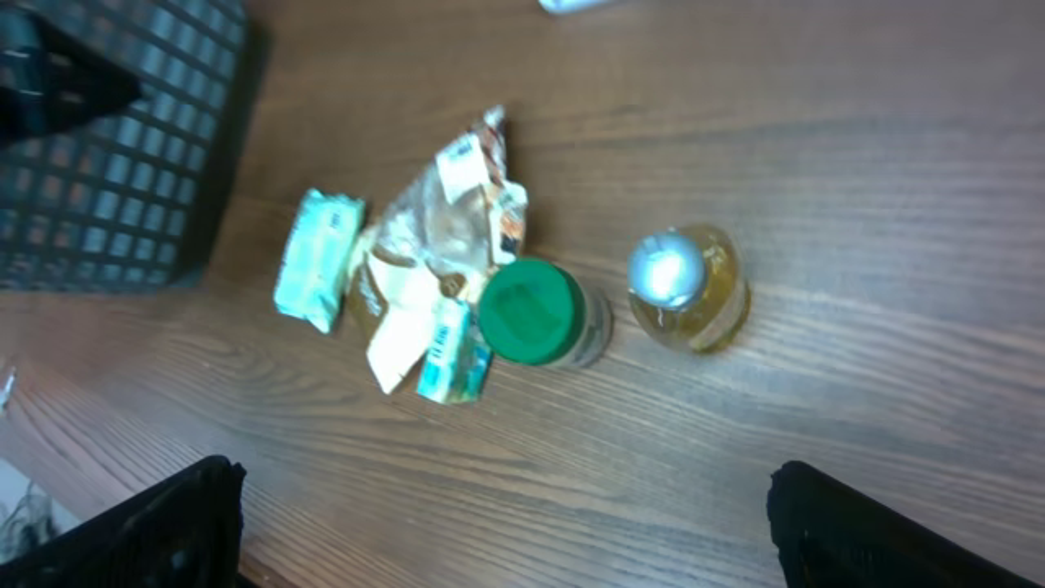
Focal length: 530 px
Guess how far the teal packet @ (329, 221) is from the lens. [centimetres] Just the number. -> 49.9
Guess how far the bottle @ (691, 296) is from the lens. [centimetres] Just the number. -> 21.3
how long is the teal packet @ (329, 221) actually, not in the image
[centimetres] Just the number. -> 12.1
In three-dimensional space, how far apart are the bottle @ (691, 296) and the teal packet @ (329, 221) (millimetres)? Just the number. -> 384
